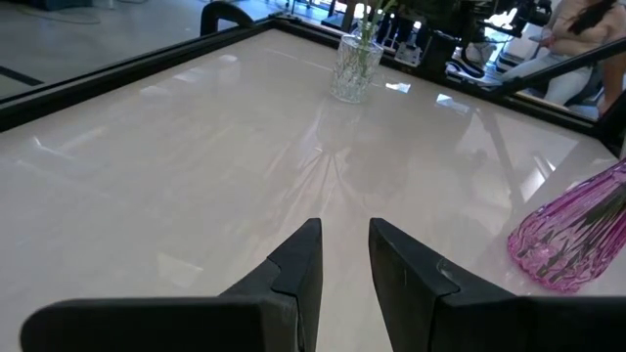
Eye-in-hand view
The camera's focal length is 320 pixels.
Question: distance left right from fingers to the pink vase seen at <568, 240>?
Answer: right by 19.6 cm

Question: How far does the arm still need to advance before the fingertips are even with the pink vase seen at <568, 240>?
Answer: 12.8 cm

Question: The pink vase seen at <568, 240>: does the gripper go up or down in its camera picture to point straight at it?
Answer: down

